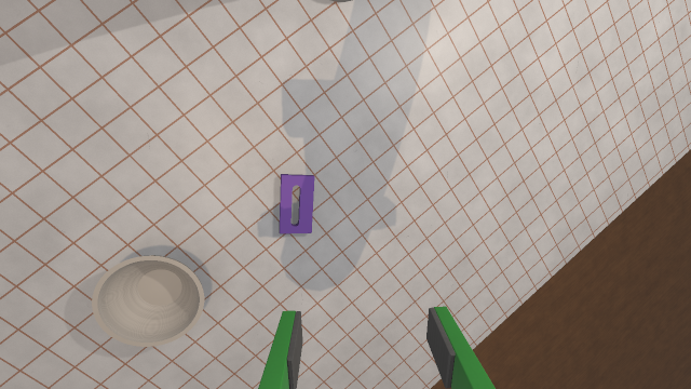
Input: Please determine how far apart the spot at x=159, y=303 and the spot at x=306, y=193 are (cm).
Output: 19cm
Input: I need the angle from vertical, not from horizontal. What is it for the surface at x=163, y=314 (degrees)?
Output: 46 degrees
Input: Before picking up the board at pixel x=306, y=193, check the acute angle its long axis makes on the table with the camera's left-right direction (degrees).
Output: 86 degrees
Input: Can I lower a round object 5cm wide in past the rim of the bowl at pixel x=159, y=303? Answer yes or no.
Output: yes
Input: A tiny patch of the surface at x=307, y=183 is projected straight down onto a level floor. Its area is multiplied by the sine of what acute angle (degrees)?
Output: 90 degrees
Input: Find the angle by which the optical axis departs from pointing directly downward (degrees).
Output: 19 degrees
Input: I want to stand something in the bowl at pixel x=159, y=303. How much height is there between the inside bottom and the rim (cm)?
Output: 3cm
